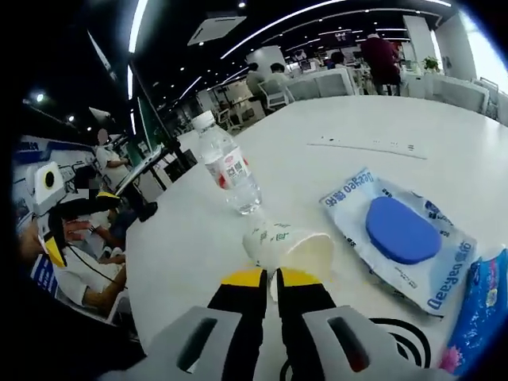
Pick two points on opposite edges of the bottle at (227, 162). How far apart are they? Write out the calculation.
Physical size ≈ 5.7 cm
Endpoints: (210, 172), (242, 154)
Size in pixels = √((242 - 210)² + (172 - 154)²) = 37 px
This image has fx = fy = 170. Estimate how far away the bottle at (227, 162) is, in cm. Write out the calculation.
Distance = focal length · physical size / size in pixels = 170 · 5.7 / 37 = 26.2 cm
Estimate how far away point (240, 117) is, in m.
4.191
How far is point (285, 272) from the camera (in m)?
0.105
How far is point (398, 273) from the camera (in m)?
0.121
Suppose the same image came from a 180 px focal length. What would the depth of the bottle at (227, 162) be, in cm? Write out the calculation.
Distance = focal length · physical size / size in pixels = 180 · 5.7 / 37 = 27.7 cm
